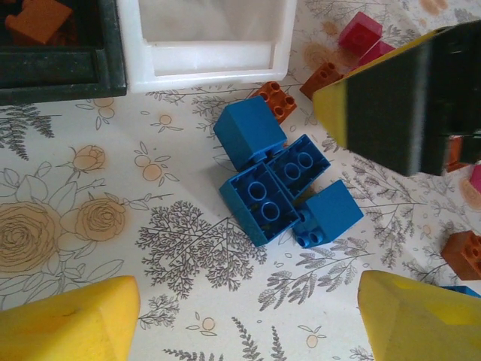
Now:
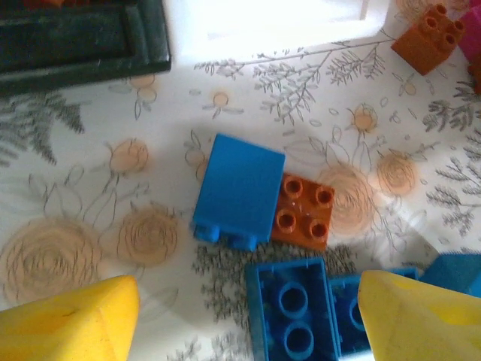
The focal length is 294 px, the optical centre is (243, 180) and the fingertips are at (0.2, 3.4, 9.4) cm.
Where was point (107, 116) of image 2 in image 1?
[73, 126]
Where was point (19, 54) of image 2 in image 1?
[12, 75]
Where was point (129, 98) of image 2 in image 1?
[92, 113]
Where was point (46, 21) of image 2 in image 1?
[36, 54]
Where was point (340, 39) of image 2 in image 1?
[258, 81]
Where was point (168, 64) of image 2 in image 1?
[125, 90]
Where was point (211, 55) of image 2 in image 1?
[159, 85]
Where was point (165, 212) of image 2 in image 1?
[116, 200]
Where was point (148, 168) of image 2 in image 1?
[104, 167]
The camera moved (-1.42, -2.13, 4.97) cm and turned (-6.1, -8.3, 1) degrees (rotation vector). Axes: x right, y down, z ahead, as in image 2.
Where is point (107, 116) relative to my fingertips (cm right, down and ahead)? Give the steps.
Match in image 1: (73, 126)
Lens distortion: small
Corrected for the turn = (73, 126) rotated by (6.1, 8.3, -1) degrees = (121, 100)
Disparity in y = 100 − 116 = -16 px
Pixels from centre = 100 − 180 = -80 px
Depth = (focal length × move down − pixels from centre × move ahead) ÷ disparity = (294 × (-2.13) − (-80) × 4.97) ÷ (-16) = (-626.22 − (-397.6)) ÷ (-16) = -228.62 ÷ (-16) = 14.3 cm
Right of the camera = (x − centre x) × depth ÷ focal length = (107 − 243) × 14.3 ÷ 294 = -6.6 cm
Down from the camera = (y − centre y) × depth ÷ focal length = (116 − 180) × 14.3 ÷ 294 = -3.1 cm
Offset = (right, down, depth) − fingertips = (-6.6, -3.1, 14.3) − (0.2, 3.4, 9.4) = (-6.8, -6.5, 4.9) cm
Is that point where the fingertips would close? no
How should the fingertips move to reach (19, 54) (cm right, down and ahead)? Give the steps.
Match in image 1: (12, 75)
Lens distortion: small
Corrected for the turn = (12, 75) rotated by (6.1, 8.3, -1) degrees = (65, 54)
Disparity in x = 65 − 19 = 46 px
Pixels from centre = 65 − 243 = -178 px
Depth = (focal length × move right − pixels from centre × move ahead) ÷ disparity = (294 × (-1.42) − (-178) × 4.97) ÷ 46 = (-417.48 − (-884.66)) ÷ 46 = 467.18 ÷ 46 = 10.2 cm
Right of the camera = (x − centre x) × depth ÷ focal length = (19 − 243) × 10.2 ÷ 294 = -7.8 cm
Down from the camera = (y − centre y) × depth ÷ focal length = (54 − 180) × 10.2 ÷ 294 = -4.4 cm
Offset = (right, down, depth) − fingertips = (-7.8, -4.4, 10.2) − (0.2, 3.4, 9.4) = (-8.0, -7.8, 0.8) cm
Is that point where the fingertips would close? no
